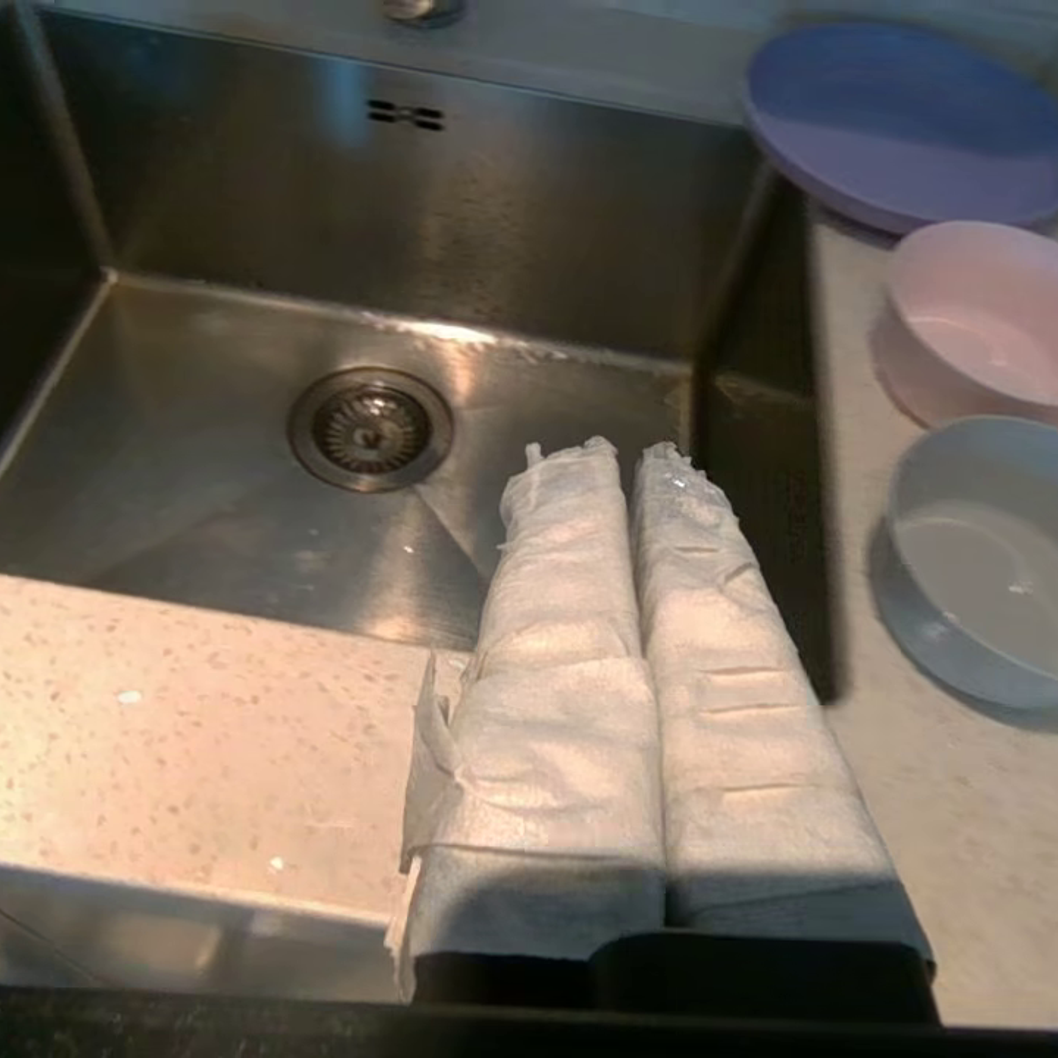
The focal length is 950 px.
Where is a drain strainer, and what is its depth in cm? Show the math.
Location: (371, 420)
Opposite edges: (290, 429), (450, 429)
Size in the image = 450 - 290 = 160 px
Actual size ≈ 12.0 cm
Depth = focal length * actual size / size in the image = 950 * 12.0 / 160 = 71.2 cm
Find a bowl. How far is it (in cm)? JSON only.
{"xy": [1036, 567], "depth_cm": 40.9}
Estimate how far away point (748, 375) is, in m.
0.627
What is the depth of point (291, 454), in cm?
69.9
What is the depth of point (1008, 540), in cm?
41.6
